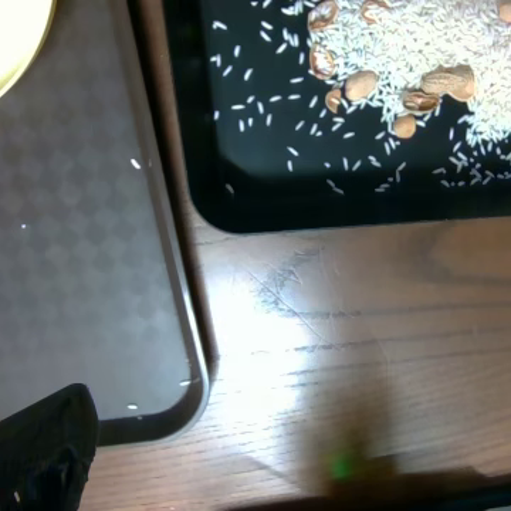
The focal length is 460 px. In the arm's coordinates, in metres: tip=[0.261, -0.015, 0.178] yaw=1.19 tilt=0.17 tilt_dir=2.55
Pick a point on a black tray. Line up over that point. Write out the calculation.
Black tray: pixel (276, 199)
Where the gripper would land: (304, 229)
Error right in the image ≈ -0.016 m
Error up in the image ≈ 0.019 m
Image right, in the arm's axes = (cos(yaw), sin(yaw)) = (cos(1.19), sin(1.19)) = (0.372, 0.928)
Image up, in the arm's axes = (-sin(yaw), cos(yaw)) = (-0.928, 0.372)
Move = error right · image right + error up · image up = -0.016 · (0.372, 0.928) + 0.019 · (-0.928, 0.372) = (-0.024, -0.008) m
Target = tip + move = (0.261, -0.015) + (-0.024, -0.008) = (0.237, -0.023) m
Distance to move = √((-0.024)² + (-0.008)²) = 0.025 m
Lined up before the move (within 0.02 m)? 0.025 ≥ 0.02, so no
